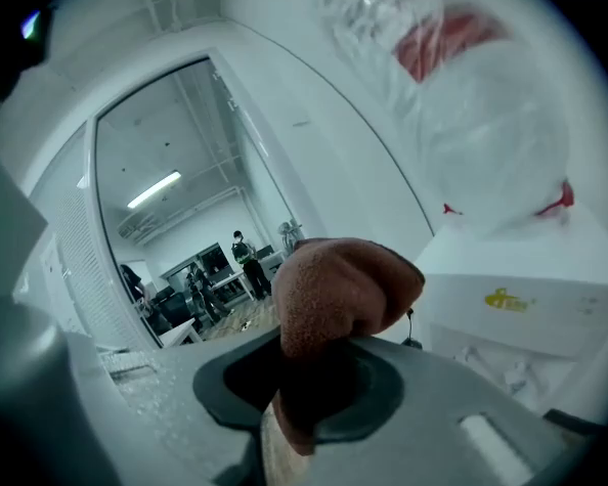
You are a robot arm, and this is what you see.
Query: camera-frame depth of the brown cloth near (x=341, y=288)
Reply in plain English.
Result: The estimated depth of the brown cloth near (x=341, y=288) from the camera is 0.3ft.
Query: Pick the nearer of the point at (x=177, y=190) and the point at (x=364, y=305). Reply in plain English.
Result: Weighing the point at (x=177, y=190) against the point at (x=364, y=305) for camera distance, the nearer is the point at (x=364, y=305).
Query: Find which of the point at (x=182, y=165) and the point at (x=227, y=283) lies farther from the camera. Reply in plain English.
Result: Between the point at (x=182, y=165) and the point at (x=227, y=283), the object deeper in the scene is the point at (x=227, y=283).
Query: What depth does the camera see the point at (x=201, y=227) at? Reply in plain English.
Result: From the look of it, the point at (x=201, y=227) is 12.8ft from the camera.
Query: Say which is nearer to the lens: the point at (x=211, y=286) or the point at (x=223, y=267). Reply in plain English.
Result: Of the point at (x=211, y=286) and the point at (x=223, y=267), the lower depth value goes to the point at (x=211, y=286).
